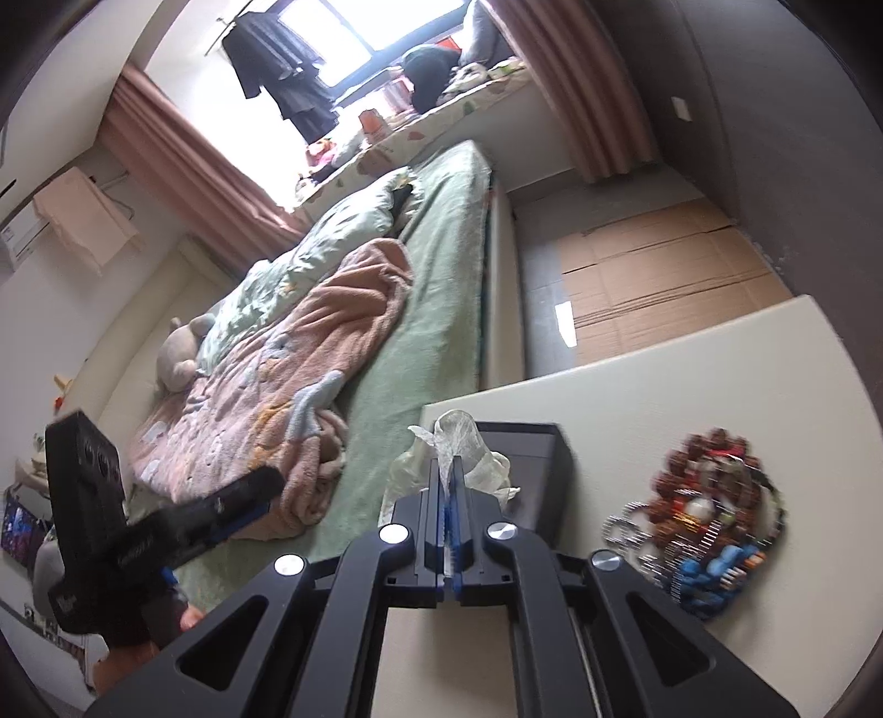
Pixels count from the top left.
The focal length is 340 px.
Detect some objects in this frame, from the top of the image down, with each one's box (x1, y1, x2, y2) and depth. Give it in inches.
- green quilt: [176, 141, 491, 610], 18.5 in
- bed: [65, 142, 524, 609], 21.2 in
- flattened brown cardboard: [558, 199, 791, 363], 34.2 in
- pink fleece blanket: [129, 239, 412, 539], 18.4 in
- plush toy: [157, 314, 215, 393], 46.9 in
- black box: [476, 421, 574, 547], 8.3 in

